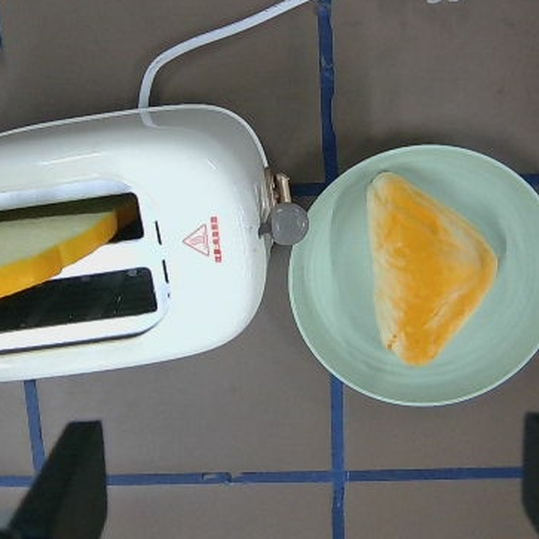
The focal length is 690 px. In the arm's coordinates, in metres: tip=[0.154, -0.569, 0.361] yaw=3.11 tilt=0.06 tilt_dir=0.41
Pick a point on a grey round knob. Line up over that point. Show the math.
Grey round knob: pixel (287, 219)
Where the gripper would land: (302, 239)
Offset right in the picture ≈ -0.009 m
Offset up in the picture ≈ 0.012 m
Picture right, in the arm's axes = (cos(yaw), sin(yaw)) = (cos(3.11), sin(3.11)) = (-1.000, 0.032)
Picture up, in the arm's axes = (-sin(yaw), cos(yaw)) = (-0.032, -1.000)
Move = offset right * picture right + offset up * picture up = -0.009 * (-1.000, 0.032) + 0.012 * (-0.032, -1.000) = (0.009, -0.012) m
Goal = tip + move = (0.154, -0.569) + (0.009, -0.012) = (0.163, -0.581) m
Length of the move = sqrt(0.009^2 + (-0.012)^2) = 0.015 m
Lined up before moving (within 0.02 m)? 0.015 < 0.02, so yes
